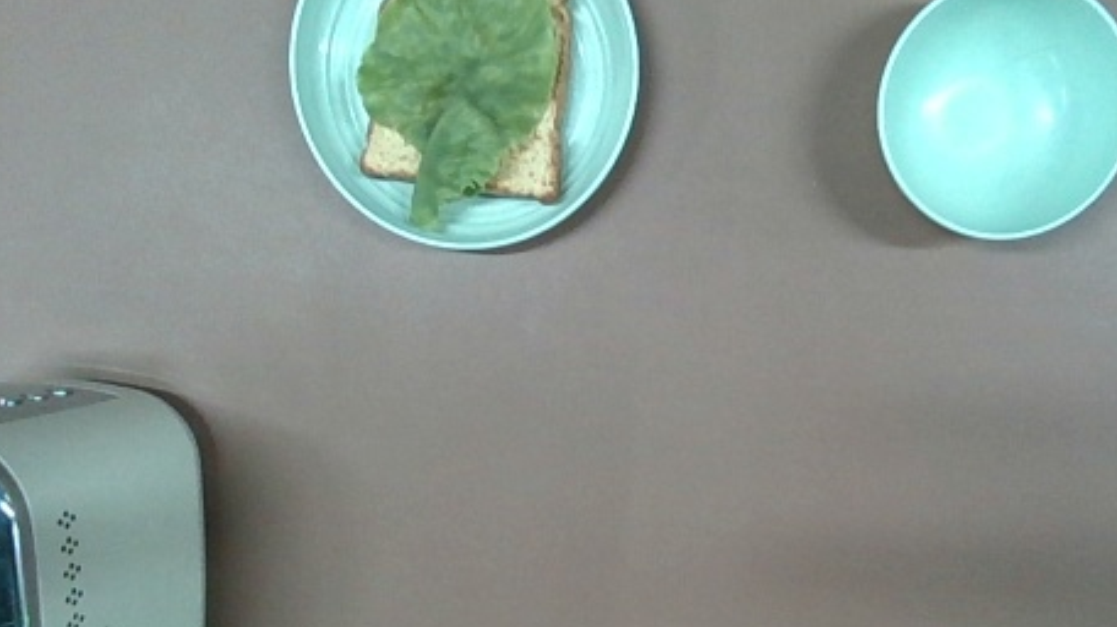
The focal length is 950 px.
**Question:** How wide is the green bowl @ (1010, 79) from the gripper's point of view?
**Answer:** 5.3in

